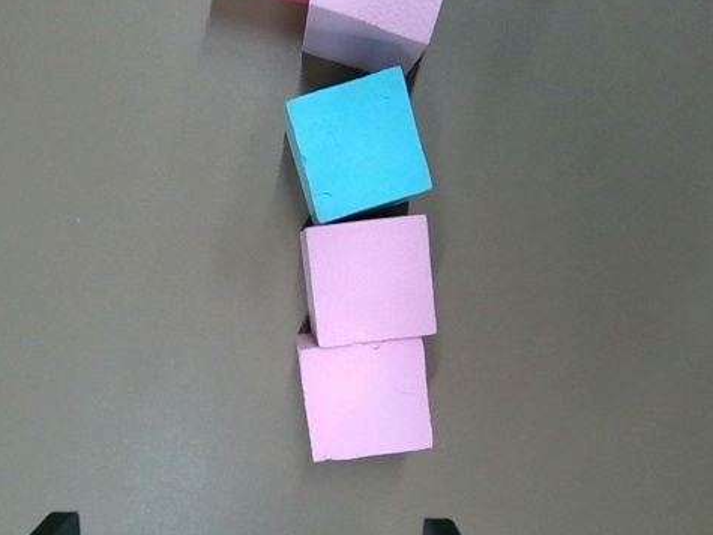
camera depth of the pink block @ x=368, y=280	11.4 inches.
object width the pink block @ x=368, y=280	2.5 inches.
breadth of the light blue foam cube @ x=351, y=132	2.4 inches.
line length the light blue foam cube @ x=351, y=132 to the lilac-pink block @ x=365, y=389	5.0 inches.
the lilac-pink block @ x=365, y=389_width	2.5 inches.
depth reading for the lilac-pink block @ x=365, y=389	11.8 inches.
